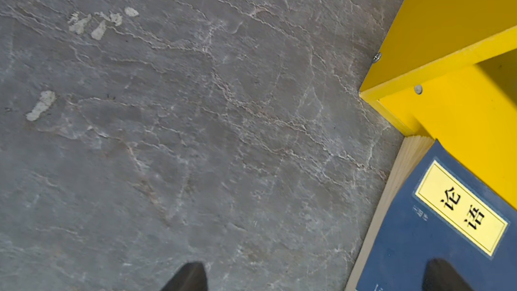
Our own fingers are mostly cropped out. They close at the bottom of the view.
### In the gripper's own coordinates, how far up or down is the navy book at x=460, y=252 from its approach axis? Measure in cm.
down: 13.3 cm

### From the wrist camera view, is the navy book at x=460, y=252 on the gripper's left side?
no

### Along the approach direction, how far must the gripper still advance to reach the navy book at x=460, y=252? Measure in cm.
about 11.6 cm

